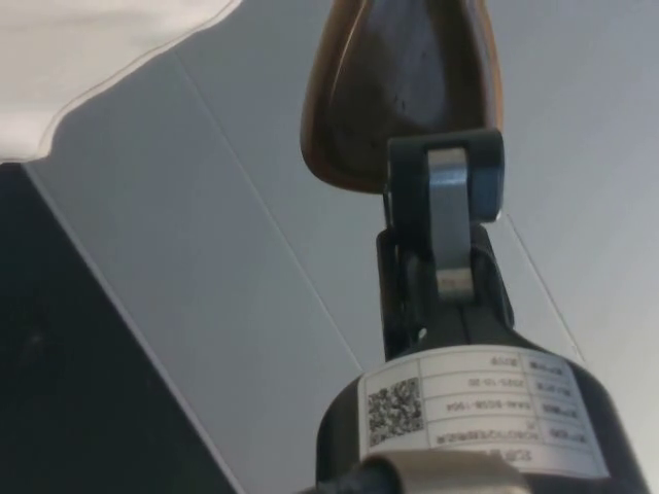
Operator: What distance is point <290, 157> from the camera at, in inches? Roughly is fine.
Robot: 44 inches.
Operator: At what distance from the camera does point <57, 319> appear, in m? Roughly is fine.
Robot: 1.33 metres.
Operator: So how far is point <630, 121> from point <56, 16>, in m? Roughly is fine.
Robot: 0.85 metres.
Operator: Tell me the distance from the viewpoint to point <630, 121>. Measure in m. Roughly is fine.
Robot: 0.96 metres.
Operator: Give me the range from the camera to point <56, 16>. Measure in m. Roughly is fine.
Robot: 0.38 metres.
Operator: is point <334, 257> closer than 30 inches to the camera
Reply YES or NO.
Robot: NO.
